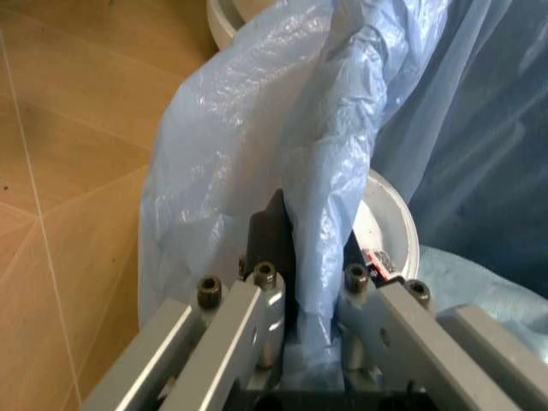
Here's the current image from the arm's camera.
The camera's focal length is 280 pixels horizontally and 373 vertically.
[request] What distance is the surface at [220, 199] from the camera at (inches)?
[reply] Maybe 6.2 inches.
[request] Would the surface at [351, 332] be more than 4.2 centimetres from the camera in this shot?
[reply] yes
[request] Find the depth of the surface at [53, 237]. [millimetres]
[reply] Depth: 399 millimetres.
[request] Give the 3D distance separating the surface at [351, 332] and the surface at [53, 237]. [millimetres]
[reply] Looks like 459 millimetres.
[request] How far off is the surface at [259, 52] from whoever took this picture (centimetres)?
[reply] Around 16.5 centimetres.
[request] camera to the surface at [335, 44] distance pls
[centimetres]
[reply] Around 11.6 centimetres.
